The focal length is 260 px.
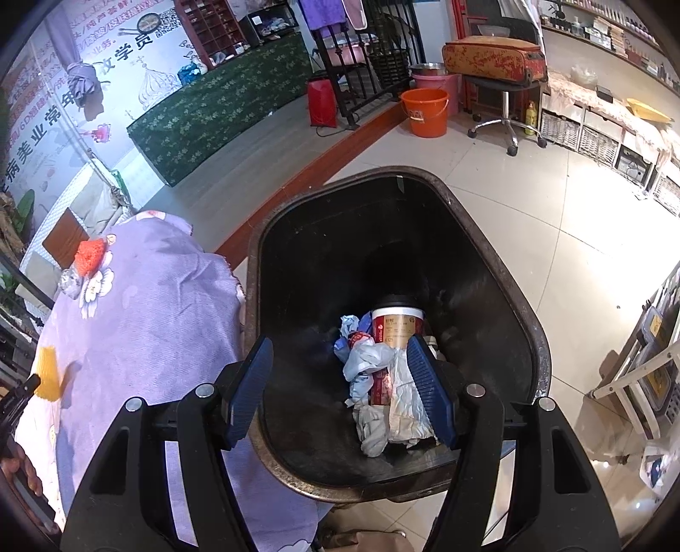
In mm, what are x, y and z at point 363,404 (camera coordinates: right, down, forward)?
(31, 181, 336)

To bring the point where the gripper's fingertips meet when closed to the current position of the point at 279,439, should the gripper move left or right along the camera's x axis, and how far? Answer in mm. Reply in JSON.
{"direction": "left", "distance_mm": 46}

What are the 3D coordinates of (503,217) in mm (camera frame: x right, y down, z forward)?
(644, -230, 877)

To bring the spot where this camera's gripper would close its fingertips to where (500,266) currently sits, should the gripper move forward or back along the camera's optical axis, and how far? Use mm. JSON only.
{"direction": "forward", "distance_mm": 36}

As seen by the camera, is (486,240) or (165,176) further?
(165,176)

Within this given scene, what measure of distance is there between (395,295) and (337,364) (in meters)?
0.14

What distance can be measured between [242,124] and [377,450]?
8.257 ft

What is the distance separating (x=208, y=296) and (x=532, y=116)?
5.847 feet

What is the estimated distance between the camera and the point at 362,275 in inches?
14.91

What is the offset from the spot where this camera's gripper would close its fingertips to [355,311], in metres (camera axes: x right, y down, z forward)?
(0.022, 0.023, 0.302)

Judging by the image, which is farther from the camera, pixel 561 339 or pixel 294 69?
pixel 294 69

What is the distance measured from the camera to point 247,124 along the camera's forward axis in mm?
2003

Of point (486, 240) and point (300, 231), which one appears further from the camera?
point (300, 231)

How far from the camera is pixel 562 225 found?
2.514 feet

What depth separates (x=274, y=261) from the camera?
27.5 centimetres

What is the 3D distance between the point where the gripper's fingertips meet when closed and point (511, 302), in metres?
0.12

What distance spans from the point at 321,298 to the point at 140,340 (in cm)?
25.3

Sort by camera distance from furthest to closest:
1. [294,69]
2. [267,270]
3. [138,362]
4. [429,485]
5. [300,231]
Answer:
[294,69], [300,231], [267,270], [138,362], [429,485]

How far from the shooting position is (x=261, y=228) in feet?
0.88

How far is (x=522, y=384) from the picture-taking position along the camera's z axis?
13.2cm

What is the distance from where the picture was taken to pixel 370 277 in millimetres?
382

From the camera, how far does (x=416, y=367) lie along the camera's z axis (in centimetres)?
10.3

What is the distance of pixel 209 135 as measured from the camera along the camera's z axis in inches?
71.81

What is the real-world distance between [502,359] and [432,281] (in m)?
0.16

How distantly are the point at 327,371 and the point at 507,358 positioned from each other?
247 millimetres

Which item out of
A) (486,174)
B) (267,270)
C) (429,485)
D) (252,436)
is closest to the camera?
(429,485)

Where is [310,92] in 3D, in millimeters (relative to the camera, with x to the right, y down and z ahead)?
(-192, -1149, 1346)
